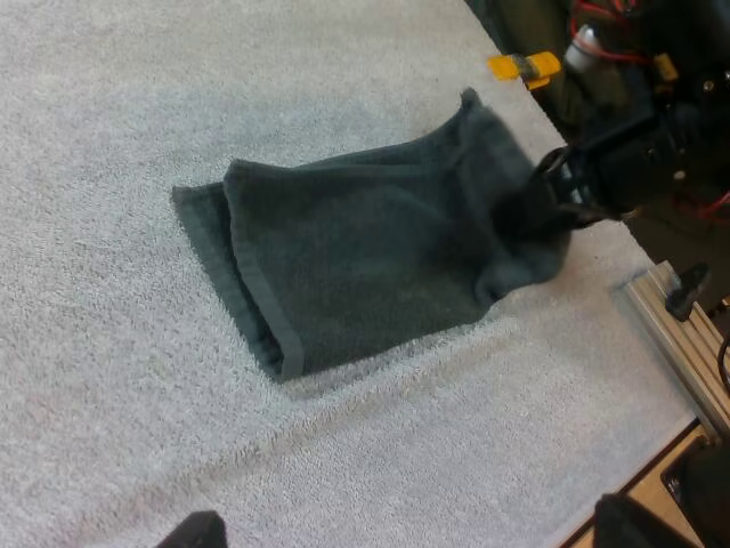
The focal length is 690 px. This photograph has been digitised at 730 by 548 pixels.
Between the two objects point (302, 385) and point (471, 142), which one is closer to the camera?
point (302, 385)

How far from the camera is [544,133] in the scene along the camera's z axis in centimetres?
63.5

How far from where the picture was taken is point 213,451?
330 millimetres

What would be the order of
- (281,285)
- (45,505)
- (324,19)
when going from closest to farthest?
(45,505) < (281,285) < (324,19)

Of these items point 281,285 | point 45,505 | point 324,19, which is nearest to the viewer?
point 45,505

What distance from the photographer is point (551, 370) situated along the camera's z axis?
487mm

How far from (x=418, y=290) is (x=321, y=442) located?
12.0 cm

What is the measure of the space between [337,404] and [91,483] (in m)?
0.130

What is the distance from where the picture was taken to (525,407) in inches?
17.97

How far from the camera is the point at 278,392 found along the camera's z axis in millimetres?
362

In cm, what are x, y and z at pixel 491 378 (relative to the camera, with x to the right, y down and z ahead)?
(7.2, 6.0, 45.2)

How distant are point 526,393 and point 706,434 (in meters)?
0.190

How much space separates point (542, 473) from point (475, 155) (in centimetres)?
22.6

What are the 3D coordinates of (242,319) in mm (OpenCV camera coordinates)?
(-73, 18, 366)

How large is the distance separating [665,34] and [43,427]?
1.116 ft

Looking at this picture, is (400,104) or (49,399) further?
(400,104)

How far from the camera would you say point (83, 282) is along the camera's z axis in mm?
330

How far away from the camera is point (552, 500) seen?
17.01 inches

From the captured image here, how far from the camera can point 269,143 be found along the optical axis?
43.6 centimetres

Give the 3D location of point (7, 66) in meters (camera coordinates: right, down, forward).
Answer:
(-0.190, -0.111, 0.355)

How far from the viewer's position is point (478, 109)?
53.1 centimetres

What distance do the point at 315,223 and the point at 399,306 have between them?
0.237ft
